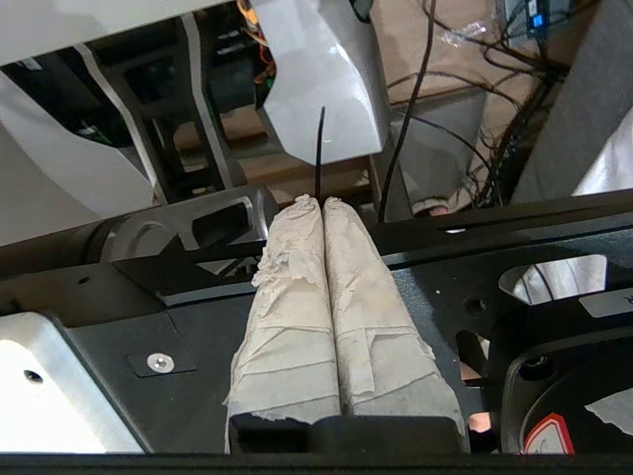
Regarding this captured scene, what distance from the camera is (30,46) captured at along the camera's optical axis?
0.121 metres

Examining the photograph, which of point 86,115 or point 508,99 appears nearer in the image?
point 86,115

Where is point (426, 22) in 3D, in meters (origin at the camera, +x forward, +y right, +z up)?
(0.809, 0.205, 0.401)

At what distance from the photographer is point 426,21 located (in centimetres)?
80.7

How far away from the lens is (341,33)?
20.62 inches

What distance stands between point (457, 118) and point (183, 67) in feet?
2.187

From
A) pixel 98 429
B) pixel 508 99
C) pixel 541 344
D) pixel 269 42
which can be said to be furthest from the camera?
pixel 508 99

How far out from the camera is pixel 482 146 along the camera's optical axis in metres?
1.066

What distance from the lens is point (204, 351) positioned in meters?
0.180

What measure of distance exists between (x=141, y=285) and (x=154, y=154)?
0.441 m

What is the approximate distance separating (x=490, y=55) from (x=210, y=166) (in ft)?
2.063

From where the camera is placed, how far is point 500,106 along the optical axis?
988 millimetres

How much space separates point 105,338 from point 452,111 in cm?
94.1

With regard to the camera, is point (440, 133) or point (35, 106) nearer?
point (35, 106)

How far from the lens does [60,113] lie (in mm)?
564

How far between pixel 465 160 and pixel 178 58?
30.81 inches

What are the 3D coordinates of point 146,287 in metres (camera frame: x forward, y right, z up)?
(0.180, -0.074, -0.022)

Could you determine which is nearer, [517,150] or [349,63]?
[349,63]

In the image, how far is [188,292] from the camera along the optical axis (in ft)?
0.556

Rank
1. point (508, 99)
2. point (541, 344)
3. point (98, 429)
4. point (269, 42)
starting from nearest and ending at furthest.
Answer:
point (541, 344), point (98, 429), point (269, 42), point (508, 99)

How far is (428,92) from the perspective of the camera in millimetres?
941

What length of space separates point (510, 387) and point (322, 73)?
48.7 centimetres

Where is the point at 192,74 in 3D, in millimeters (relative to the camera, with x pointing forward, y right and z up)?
(540, -160, 211)
